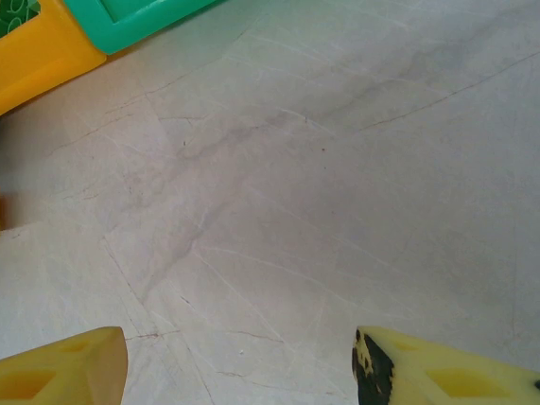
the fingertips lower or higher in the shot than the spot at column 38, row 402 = higher
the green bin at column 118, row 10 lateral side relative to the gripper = left
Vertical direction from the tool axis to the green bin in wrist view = up
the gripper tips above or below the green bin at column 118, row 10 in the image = below
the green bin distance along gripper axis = 94 millimetres
